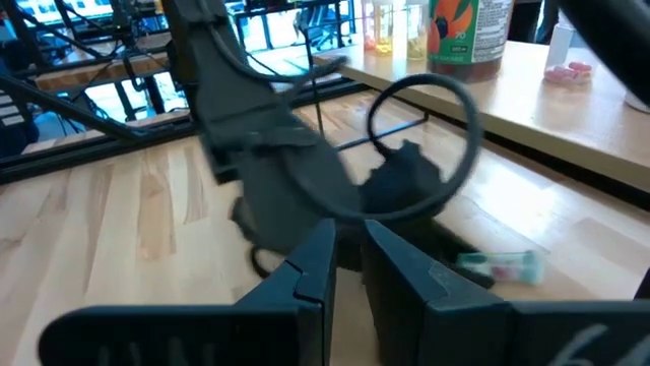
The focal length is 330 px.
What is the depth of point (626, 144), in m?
0.168
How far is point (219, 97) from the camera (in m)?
0.238
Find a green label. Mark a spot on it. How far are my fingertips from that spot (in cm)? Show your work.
Where the fingertips would meet: pixel (354, 235), depth ≈ 10.9 cm
Green label: pixel (468, 25), depth ≈ 25.3 cm
Ahead = object depth - fingertip depth = 25.3 - 10.9 = 14.4 cm
Right of the fingertips ≈ 10.3 cm
Down from the fingertips ≈ -13.8 cm
Distance = √(ahead² + right² + down²) = √(14.4² + 10.3² + (-13.8)²) = 22.4 cm
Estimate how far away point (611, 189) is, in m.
0.359
